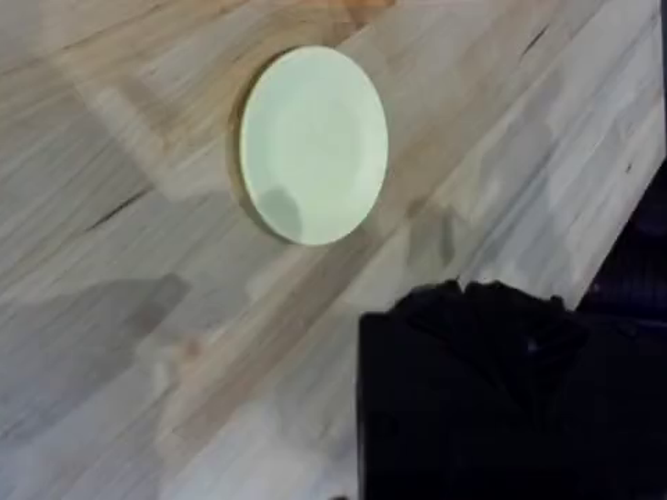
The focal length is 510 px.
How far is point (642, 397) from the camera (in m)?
0.14
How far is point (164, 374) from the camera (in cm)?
26.4
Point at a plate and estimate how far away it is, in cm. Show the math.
Position in the image: (314, 124)
Edges: (313, 47), (313, 245)
Apparent size = 245 - 47 = 198 px
Real size ~ 11.5 cm
Depth = focal length * real size / apparent size = 510 * 11.5 / 198 = 29.6 cm
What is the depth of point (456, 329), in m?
0.16
